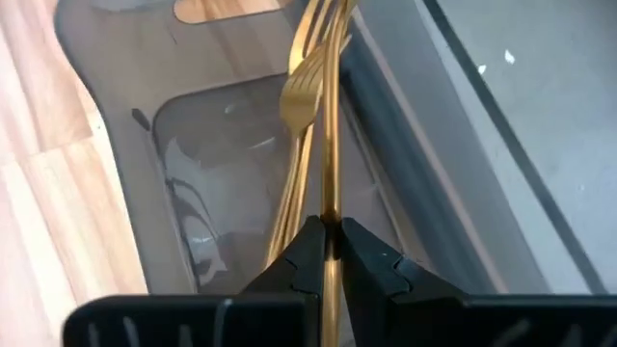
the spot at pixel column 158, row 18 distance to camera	20.2 centimetres
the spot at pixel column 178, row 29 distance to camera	20.3 centimetres
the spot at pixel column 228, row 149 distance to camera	19.0 centimetres
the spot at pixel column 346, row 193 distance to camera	19.7 centimetres
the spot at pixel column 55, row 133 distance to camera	17.3 centimetres
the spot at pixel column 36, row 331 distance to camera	15.0 centimetres
